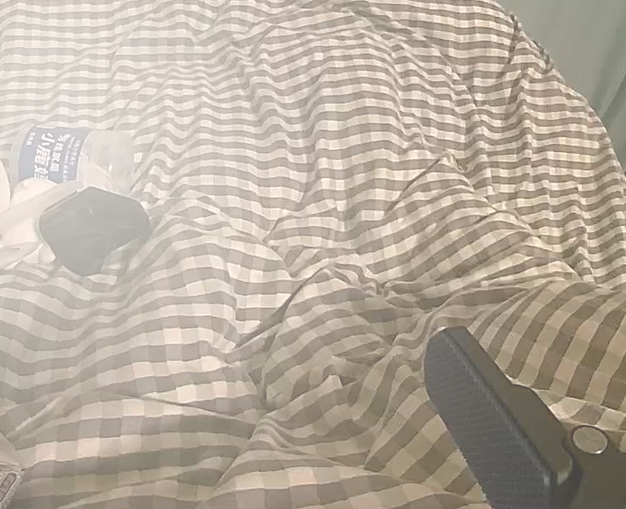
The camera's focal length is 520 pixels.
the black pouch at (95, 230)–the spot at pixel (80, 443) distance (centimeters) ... 16
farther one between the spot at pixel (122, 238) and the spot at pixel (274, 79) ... spot at pixel (274, 79)
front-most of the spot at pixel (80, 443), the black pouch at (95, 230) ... spot at pixel (80, 443)
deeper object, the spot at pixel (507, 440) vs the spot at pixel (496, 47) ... spot at pixel (496, 47)
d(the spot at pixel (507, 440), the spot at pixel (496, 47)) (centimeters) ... 64
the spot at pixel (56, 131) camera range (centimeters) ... 34
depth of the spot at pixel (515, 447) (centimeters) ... 8
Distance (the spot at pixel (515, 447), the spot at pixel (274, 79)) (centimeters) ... 48
